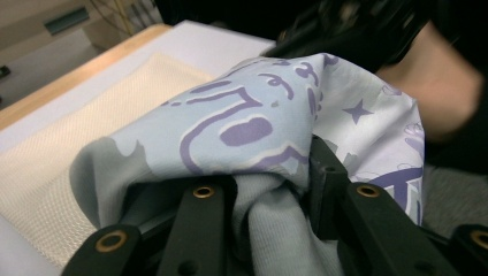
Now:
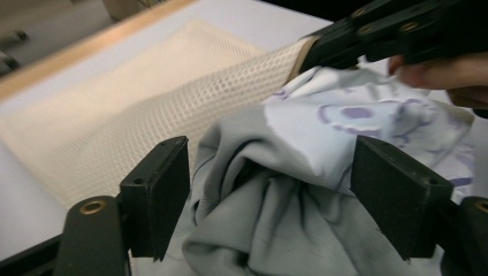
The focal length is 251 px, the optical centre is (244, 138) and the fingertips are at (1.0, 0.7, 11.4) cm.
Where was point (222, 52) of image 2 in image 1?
[182, 82]
